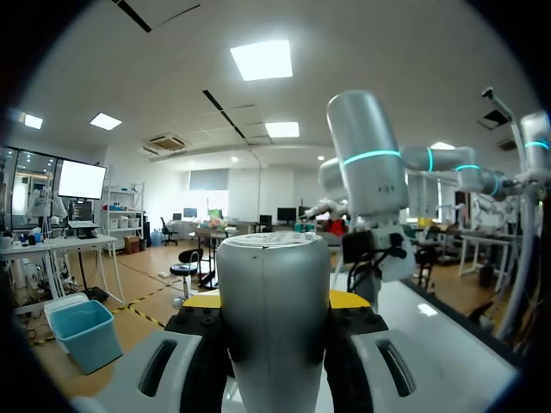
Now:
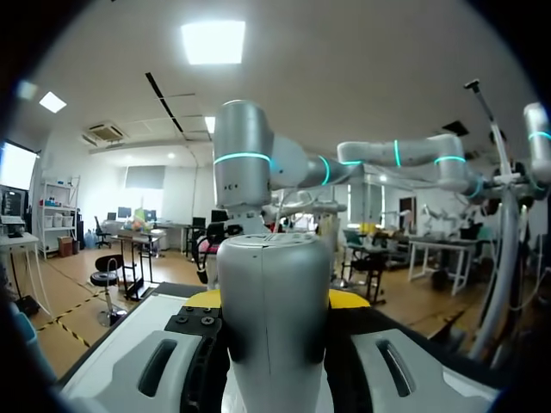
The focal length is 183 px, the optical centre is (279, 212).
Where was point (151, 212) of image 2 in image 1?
[217, 211]
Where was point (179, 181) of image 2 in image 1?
[243, 181]
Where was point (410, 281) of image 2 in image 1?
[460, 276]
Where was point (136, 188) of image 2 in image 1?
[200, 190]
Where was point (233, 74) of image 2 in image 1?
[287, 86]
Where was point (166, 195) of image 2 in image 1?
[231, 195]
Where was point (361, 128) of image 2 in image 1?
[410, 124]
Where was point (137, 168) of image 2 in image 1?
[200, 172]
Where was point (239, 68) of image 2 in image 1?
[292, 80]
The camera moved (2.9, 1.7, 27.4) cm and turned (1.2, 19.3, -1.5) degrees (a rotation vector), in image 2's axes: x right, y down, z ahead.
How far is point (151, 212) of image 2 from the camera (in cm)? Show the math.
In image 1: (217, 211)
Lens distortion: too large to triangulate
Estimated depth ≈ 396.9 cm
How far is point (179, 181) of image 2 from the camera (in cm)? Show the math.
In image 1: (243, 181)
Lens distortion: too large to triangulate
Estimated depth ≈ 422.8 cm
